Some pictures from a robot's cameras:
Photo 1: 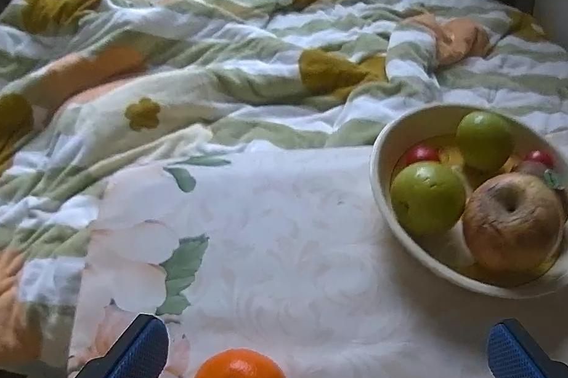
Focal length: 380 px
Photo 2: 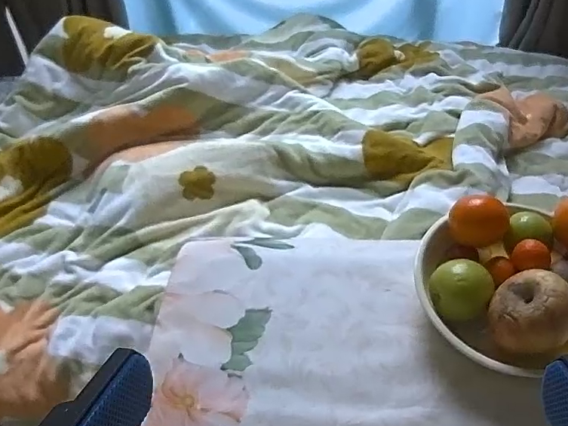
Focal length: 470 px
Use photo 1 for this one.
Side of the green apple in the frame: right.
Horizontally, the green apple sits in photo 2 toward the right.
